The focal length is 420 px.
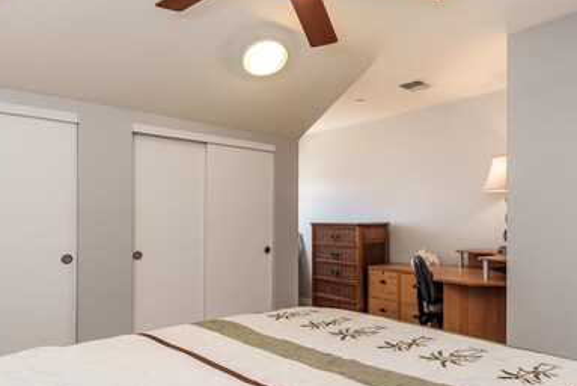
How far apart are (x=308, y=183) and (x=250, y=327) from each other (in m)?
4.36

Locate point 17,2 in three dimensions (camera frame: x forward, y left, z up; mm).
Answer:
(2316, 1266, 892)

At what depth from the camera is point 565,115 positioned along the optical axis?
2.29 metres

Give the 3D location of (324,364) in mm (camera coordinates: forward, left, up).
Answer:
(1266, -118, -542)

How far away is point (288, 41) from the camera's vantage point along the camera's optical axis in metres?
2.87

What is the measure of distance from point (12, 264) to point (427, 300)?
8.92ft

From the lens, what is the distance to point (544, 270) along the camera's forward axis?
230cm

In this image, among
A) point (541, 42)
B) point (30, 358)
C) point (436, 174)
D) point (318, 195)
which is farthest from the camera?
point (318, 195)

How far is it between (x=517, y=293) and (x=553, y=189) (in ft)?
2.23

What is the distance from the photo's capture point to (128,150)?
314 centimetres

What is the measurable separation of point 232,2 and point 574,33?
1.96m

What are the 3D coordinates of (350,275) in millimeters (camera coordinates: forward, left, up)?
(4534, -708, -925)

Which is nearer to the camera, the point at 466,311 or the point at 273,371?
the point at 273,371

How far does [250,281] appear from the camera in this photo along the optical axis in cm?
363

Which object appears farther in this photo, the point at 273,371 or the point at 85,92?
the point at 85,92

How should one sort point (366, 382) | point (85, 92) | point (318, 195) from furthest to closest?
point (318, 195) > point (85, 92) > point (366, 382)

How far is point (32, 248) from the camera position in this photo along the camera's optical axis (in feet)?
9.06

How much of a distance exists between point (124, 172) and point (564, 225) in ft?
9.42

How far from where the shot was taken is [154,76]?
294cm

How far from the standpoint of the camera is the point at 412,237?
4.49 metres

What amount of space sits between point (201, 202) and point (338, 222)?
7.19ft

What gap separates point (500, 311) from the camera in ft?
9.13

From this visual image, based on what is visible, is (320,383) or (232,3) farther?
(232,3)
